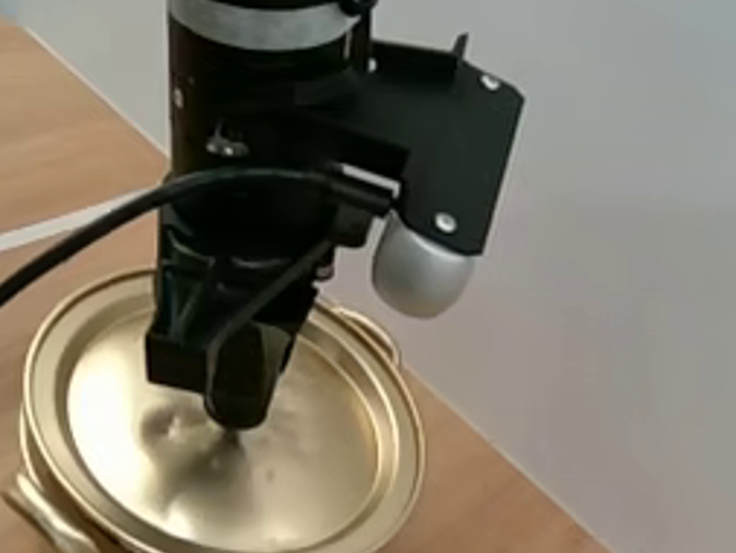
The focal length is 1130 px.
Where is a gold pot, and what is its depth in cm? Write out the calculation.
Pixel: (193, 531)
Opposite edges: (22, 436), (412, 506)
Apparent span = sqrt((412 - 22)^2 + (506 - 436)^2) = 396 px
Physical span ≈ 16.2 cm
Distance from the camera = focal length * physical span / apparent span = 1130 * 16.2 / 396 = 46.2 cm
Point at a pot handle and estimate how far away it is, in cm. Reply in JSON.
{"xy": [24, 499], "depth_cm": 40.7}
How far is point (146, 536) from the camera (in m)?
0.421
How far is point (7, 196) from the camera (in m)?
0.662
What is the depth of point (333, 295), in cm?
69.9
